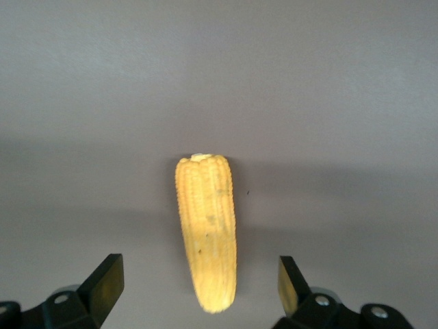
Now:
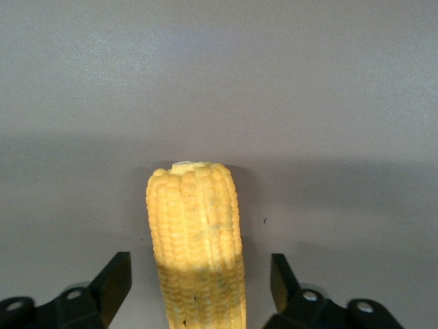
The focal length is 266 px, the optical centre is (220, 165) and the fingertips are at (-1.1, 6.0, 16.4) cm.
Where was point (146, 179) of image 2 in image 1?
[171, 165]
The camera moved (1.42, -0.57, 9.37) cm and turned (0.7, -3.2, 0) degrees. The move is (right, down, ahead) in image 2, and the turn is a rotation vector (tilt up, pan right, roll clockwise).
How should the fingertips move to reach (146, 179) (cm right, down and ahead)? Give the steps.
In image 1: (171, 165)
Lens distortion: small
Corrected for the turn = (171, 165) rotated by (-0.7, 3.2, 0) degrees = (186, 168)
Shift in x = 186 - 146 = 40 px
Pixels from centre = 186 - 220 = -34 px
Depth = (focal length * move right - pixels from centre * move ahead) / shift = (266 * 1.42 - (-34) * 9.37) / 40 = (377.72 - (-318.58)) / 40 = 696.3 / 40 = 17.4 cm
Right of the camera = (x - centre x) * depth / focal length = (146 - 220) * 17.4 / 266 = -4.8 cm
Down from the camera = (y - centre y) * depth / focal length = (179 - 165) * 17.4 / 266 = 0.9 cm
Offset = (right, down, depth) - fingertips = (-4.8, 0.9, 17.4) - (-1.1, 6.0, 16.4) = (-3.7, -5.1, 1.0) cm
Is that point where the fingertips would close? no
